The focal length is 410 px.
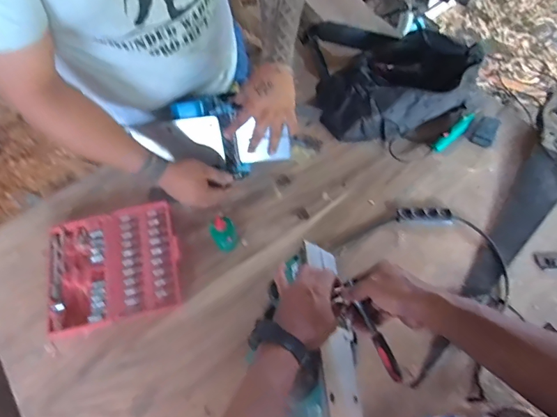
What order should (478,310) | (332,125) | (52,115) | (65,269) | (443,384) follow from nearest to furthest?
1. (478,310)
2. (52,115)
3. (443,384)
4. (65,269)
5. (332,125)

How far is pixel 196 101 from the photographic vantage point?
2.704 feet

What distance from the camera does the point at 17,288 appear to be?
817mm

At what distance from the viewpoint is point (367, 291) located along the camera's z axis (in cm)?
56.9

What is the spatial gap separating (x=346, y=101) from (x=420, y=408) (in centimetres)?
61.3

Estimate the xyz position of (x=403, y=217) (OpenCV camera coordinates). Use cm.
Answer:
(25.3, 1.8, 85.0)

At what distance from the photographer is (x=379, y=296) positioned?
55.4cm

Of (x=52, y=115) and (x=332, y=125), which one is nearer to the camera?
(x=52, y=115)

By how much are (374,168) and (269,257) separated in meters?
0.306

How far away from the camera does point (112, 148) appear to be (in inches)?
28.70

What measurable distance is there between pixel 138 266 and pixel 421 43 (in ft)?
2.664

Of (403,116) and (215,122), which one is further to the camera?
(403,116)

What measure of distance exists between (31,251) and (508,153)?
104.4 centimetres

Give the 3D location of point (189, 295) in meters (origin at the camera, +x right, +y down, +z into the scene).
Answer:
(-0.172, 0.168, 0.789)

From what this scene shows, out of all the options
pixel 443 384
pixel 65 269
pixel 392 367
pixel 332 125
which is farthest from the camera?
pixel 332 125

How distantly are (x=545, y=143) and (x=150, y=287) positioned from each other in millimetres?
875

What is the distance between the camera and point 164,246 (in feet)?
2.743

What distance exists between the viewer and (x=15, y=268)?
2.739 ft

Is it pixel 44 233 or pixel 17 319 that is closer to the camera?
pixel 17 319

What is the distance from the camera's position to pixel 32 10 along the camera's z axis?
56.4 centimetres

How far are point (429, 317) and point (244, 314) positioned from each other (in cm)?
38.3

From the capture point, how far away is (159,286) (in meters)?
0.800

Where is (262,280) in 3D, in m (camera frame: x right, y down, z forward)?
(-0.034, 0.145, 0.833)
